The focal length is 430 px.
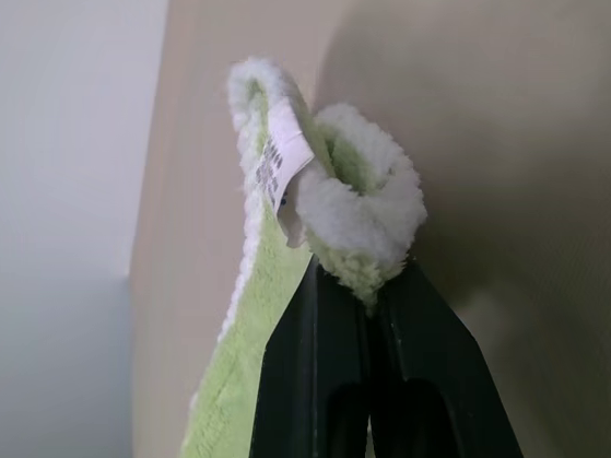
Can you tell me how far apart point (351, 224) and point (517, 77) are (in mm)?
47

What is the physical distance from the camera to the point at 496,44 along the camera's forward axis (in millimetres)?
86

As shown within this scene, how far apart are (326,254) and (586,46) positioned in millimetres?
58

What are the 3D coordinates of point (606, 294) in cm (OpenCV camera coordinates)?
(5.0, 1.1, 7.0)

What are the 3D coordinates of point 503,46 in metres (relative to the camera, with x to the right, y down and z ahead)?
(0.040, -0.037, 0.085)

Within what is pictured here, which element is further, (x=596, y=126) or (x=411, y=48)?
(x=411, y=48)

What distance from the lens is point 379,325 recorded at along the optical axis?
0.066 meters

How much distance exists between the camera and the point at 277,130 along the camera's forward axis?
9.2 centimetres

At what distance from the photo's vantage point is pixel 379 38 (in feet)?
0.390

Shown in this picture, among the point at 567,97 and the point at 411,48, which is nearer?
the point at 567,97

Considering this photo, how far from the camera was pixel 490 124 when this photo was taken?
3.40 inches

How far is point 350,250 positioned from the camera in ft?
0.221

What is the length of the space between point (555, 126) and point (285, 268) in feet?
0.301

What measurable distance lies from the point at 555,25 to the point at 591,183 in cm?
3.0

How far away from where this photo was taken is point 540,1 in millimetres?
79

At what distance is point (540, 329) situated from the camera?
79 mm

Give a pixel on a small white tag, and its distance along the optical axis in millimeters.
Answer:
[280, 169], 85 millimeters

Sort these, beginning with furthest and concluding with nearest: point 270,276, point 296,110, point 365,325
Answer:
point 270,276 > point 296,110 > point 365,325
